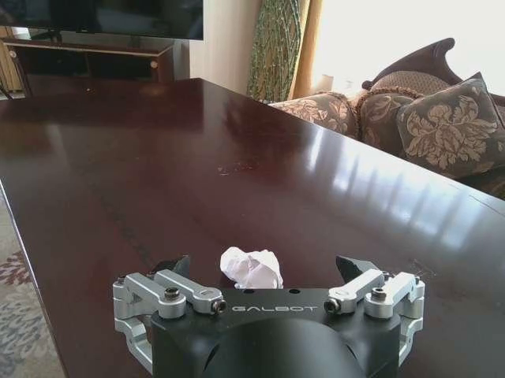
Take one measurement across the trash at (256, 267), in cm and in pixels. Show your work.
Actual size ~ 4.3 cm
Edges: (220, 267), (279, 267)
Size in the image = 279 - 220 = 59 px
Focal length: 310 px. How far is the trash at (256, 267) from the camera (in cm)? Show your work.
Distance = focal length * actual size / size in the image = 310 * 4.3 / 59 = 22.6 cm
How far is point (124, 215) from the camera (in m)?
0.29
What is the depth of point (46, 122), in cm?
46.3
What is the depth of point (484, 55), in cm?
173.4
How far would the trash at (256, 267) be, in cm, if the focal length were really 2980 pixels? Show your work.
Distance = focal length * actual size / size in the image = 2980 * 4.3 / 59 = 217.2 cm
